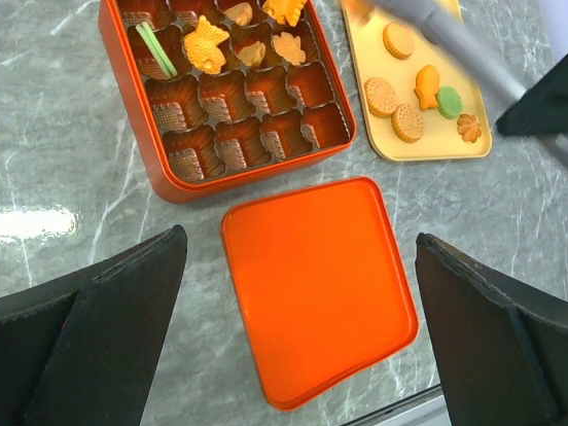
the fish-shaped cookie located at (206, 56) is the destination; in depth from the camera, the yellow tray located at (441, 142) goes closer
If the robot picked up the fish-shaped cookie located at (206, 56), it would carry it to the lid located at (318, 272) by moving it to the right in the frame.
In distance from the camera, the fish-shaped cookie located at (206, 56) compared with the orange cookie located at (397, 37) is closer.
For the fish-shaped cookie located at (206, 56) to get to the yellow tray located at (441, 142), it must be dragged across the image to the right.
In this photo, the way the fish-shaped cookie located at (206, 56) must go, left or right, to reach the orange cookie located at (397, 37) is right.
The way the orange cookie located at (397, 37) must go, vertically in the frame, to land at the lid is down.
